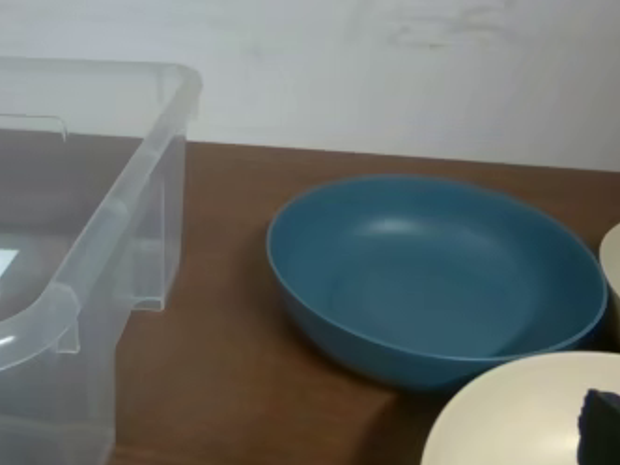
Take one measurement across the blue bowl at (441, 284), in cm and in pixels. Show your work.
True size ≈ 18.8 cm
Opposite edges: (279, 282), (604, 282)
Size in pixels = 604 - 279 = 325 px
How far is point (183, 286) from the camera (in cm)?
41.4
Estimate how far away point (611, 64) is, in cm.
54.5
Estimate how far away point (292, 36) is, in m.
0.57
